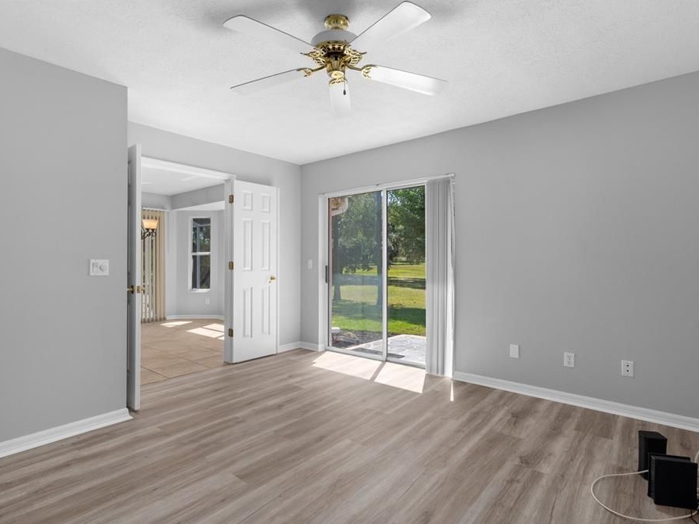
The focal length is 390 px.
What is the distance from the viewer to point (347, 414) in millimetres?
3192

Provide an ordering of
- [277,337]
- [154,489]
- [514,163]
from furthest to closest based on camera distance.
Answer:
[277,337], [514,163], [154,489]

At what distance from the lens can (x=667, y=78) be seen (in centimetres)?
307

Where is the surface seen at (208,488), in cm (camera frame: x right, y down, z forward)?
(-78, 125, 214)

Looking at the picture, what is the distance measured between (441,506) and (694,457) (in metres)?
1.79

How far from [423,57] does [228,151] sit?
9.57ft

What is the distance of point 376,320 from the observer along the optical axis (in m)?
5.07

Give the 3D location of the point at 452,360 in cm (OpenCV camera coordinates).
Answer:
(109, 106, 420)

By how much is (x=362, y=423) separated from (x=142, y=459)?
4.99ft

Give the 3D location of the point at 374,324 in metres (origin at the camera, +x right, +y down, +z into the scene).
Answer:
(0.32, 0.81, 5.10)

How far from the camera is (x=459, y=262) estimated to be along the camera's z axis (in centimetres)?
418

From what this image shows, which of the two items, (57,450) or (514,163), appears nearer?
(57,450)

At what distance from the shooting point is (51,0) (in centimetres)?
209

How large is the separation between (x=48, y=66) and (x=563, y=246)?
432cm

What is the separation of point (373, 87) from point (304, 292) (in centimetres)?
323

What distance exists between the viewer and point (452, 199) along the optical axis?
166 inches

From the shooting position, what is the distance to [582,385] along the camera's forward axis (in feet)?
11.2

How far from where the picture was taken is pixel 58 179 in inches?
110

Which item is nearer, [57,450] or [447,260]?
[57,450]

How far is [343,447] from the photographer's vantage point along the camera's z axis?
8.64 ft

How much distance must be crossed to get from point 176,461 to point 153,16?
2674 mm

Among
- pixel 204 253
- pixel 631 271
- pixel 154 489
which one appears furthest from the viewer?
pixel 204 253

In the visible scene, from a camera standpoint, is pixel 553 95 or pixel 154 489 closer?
pixel 154 489
